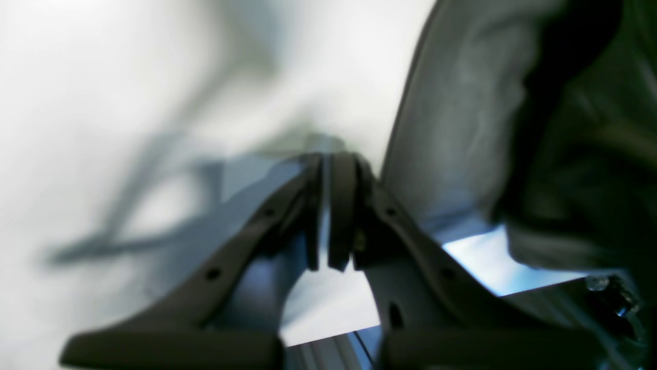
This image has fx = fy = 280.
I need to know which is nearer the camera, the spot at pixel [88, 326] or the spot at pixel [68, 208].
The spot at pixel [68, 208].
In terms of depth, which comes first from the camera: the spot at pixel [61, 281] or the spot at pixel [333, 226]?
The spot at pixel [333, 226].
Tell me the distance from the viewpoint to the spot at pixel [20, 166].
88 millimeters.
